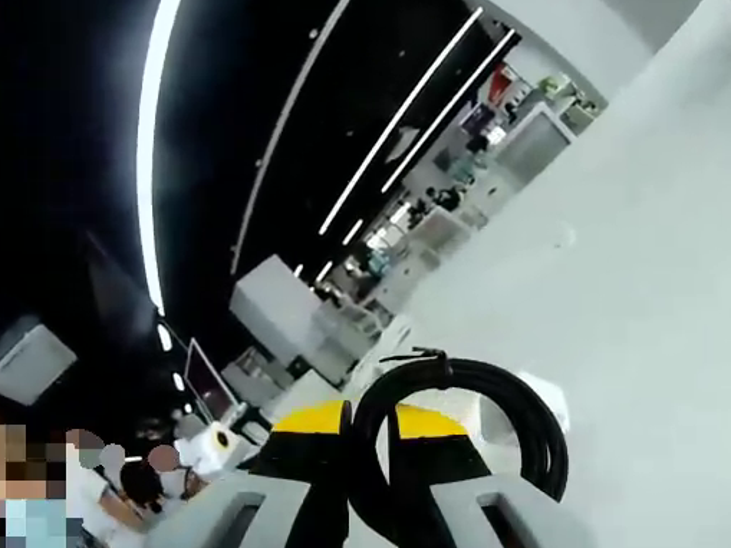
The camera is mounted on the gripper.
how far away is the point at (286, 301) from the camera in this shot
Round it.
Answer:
About 486 centimeters
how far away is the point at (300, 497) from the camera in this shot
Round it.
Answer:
About 6 centimeters
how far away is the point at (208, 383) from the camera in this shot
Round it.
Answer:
About 85 centimeters
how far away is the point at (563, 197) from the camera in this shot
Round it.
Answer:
About 51 centimeters
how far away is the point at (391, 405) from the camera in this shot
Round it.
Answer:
About 10 centimeters
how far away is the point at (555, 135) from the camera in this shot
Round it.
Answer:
About 113 centimeters
